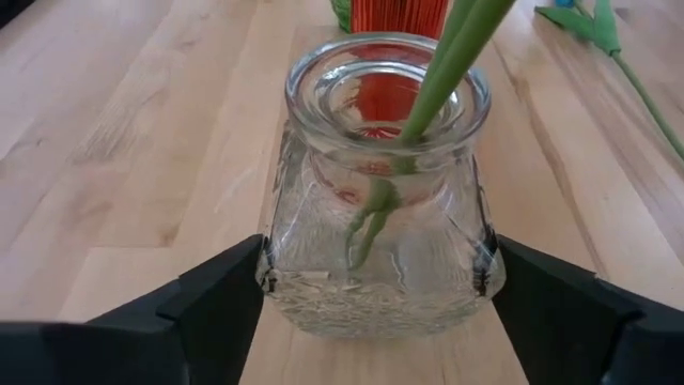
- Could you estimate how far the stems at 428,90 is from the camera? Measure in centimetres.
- 7.3 cm.
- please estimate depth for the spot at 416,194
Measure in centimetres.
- 9.5 cm.
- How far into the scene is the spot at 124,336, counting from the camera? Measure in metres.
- 0.047 m.
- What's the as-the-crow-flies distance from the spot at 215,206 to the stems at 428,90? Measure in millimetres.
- 182 mm.
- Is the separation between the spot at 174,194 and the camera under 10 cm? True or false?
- False.
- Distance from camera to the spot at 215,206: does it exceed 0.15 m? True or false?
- True.
